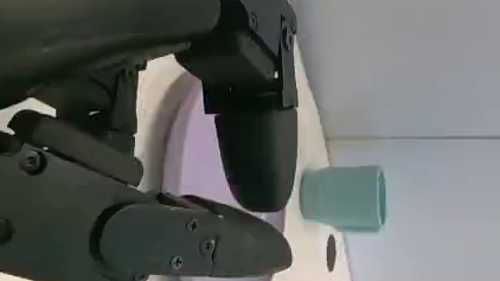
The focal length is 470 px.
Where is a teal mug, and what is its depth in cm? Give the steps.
Pixel: (340, 197)
Opposite edges: (343, 167), (343, 230)
Size in pixels = 230 - 167 = 63 px
Physical size ≈ 7.8 cm
Depth = focal length · physical size / size in pixels = 470 · 7.8 / 63 = 58.2 cm
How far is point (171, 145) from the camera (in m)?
0.305
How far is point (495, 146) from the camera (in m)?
0.592
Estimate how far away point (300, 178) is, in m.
0.594
